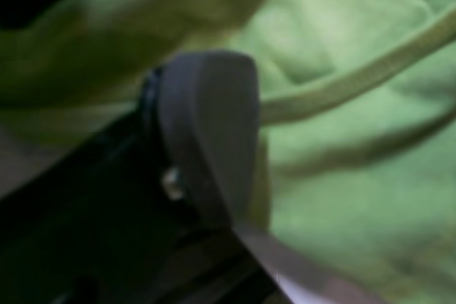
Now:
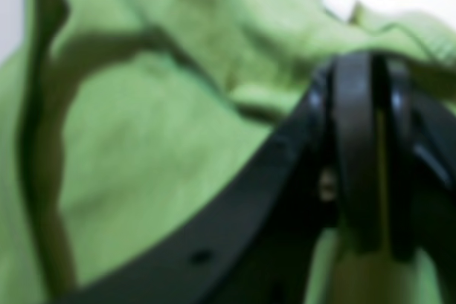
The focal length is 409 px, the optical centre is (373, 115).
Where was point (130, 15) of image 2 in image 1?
out of view
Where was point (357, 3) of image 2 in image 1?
out of view
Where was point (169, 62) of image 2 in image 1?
out of view
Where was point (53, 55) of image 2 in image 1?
out of view
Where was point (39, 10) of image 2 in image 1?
out of view
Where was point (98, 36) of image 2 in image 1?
out of view
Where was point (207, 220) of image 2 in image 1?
on the gripper
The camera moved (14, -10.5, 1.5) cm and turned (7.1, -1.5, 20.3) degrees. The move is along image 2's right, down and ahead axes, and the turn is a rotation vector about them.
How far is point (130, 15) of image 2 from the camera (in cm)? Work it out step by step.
Match in image 1: out of view, so can't triangulate
Depth by eye ~ 14.2 cm
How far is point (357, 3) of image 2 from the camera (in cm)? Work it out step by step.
Match in image 1: out of view, so can't triangulate
Depth by eye ~ 13.9 cm
